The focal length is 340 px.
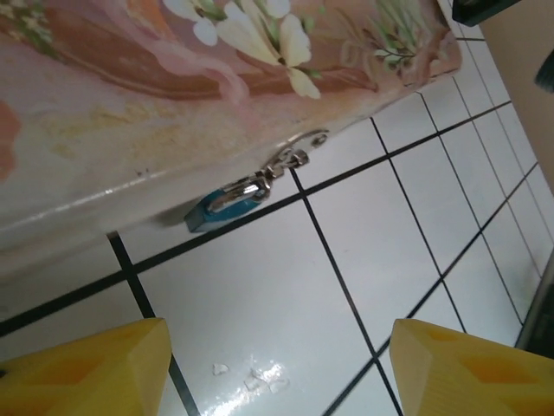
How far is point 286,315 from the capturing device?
161 mm

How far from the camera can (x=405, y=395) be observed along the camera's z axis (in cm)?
8.5

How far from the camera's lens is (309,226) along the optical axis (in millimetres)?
186

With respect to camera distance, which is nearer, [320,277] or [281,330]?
[281,330]

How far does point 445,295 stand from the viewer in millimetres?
251

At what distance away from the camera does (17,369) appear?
0.216 ft

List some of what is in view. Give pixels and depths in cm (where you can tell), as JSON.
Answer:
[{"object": "desk", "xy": [363, 260], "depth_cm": 20.6}, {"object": "padlock", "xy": [221, 206]}]

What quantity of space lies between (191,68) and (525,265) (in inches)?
17.02

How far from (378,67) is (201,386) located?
128 millimetres

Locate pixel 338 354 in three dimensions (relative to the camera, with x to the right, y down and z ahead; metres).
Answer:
(0.032, 0.074, 0.173)

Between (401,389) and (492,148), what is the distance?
40.6 cm

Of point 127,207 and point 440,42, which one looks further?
point 440,42

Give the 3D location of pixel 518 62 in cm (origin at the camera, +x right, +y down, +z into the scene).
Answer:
(37.7, -22.8, 52.6)

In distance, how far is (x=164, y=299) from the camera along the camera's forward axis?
130 millimetres

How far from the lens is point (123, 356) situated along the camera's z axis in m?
0.070

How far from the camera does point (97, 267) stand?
4.69 inches

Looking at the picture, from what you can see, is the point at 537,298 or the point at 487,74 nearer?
the point at 537,298
